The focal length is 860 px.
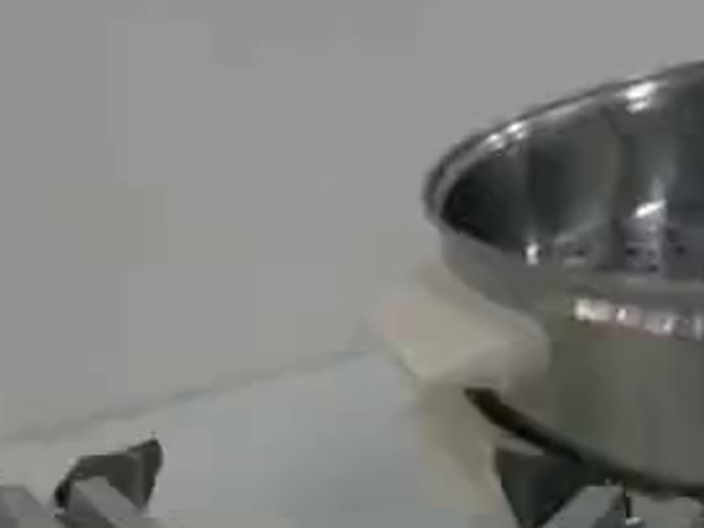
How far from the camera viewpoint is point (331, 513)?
1.785 feet

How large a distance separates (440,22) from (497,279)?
406 mm

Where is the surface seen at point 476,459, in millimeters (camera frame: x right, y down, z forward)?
(45, 71, 318)

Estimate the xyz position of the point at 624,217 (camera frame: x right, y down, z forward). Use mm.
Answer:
(144, -25, 467)

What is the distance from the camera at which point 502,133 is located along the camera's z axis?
43.8 centimetres

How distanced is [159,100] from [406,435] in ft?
1.00

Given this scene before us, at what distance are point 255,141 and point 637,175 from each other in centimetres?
29.9

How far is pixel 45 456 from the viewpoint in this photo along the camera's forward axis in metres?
0.68

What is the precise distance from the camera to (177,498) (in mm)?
590

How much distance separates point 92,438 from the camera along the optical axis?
689 mm

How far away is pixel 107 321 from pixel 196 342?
0.244 ft

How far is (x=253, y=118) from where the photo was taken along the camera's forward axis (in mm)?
652

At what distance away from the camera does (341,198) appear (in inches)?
26.96

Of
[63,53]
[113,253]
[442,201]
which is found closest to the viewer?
[442,201]

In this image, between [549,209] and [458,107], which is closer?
[549,209]

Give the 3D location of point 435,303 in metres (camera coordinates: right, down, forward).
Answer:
(0.029, 0.014, 0.311)

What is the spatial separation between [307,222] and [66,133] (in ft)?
0.65

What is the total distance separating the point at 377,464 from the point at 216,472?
11.8 cm

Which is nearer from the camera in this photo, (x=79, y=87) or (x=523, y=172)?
(x=523, y=172)

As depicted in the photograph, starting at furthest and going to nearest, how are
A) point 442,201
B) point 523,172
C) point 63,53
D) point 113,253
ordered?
1. point 113,253
2. point 63,53
3. point 523,172
4. point 442,201

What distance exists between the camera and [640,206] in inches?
18.49

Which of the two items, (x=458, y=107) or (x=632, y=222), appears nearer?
(x=632, y=222)

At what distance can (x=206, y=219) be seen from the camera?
2.211 feet
